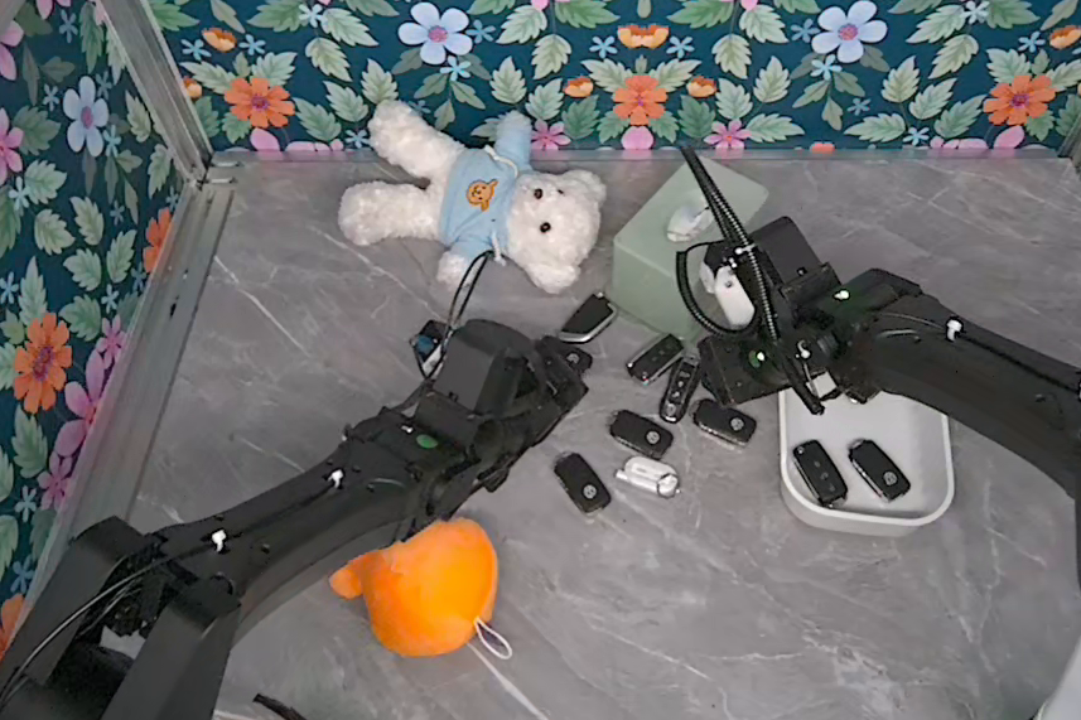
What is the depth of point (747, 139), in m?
1.242
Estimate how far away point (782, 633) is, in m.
0.849
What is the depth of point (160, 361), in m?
1.067
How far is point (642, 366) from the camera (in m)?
1.007
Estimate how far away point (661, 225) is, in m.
1.031
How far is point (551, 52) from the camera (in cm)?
114.0
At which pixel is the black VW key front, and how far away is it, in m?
(587, 493), 0.919 m
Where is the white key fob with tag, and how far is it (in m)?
(662, 479), 0.931 m
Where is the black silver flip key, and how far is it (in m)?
(596, 315), 1.050 m
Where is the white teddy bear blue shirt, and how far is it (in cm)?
(492, 206), 106.5 cm
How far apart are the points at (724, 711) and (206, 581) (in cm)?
52.2
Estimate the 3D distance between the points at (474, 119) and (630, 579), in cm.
61.7
